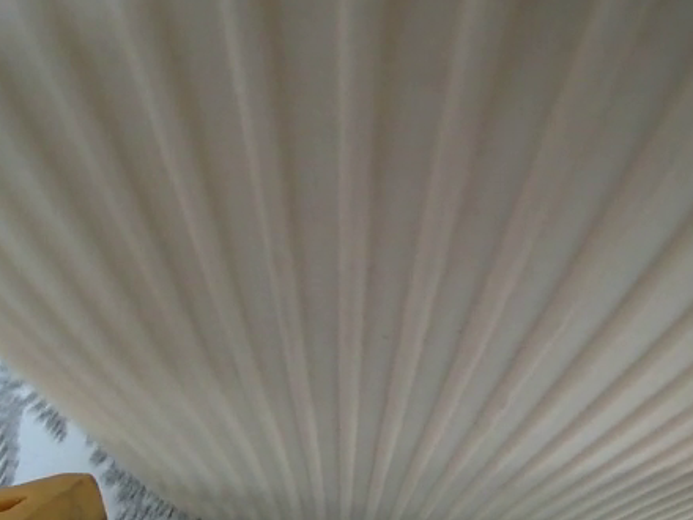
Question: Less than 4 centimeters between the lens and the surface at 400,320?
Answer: No.

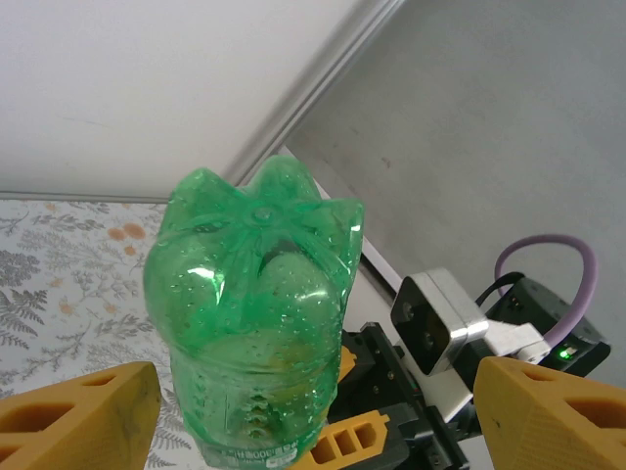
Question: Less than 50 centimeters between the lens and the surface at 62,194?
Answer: No.

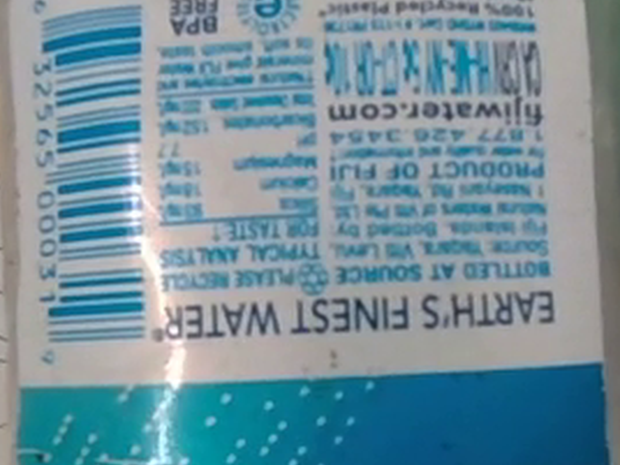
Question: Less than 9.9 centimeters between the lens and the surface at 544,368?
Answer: Yes.

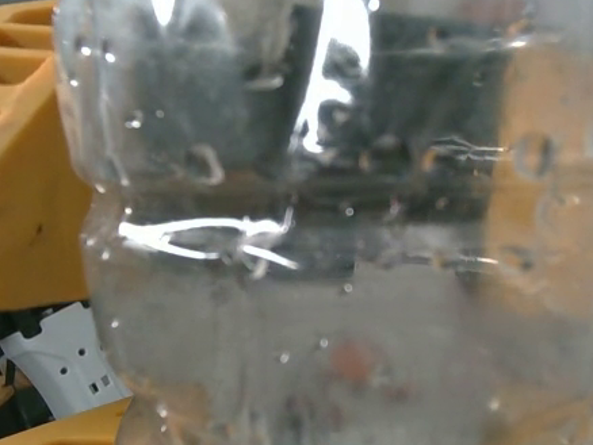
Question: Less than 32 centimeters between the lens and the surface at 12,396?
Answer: No.

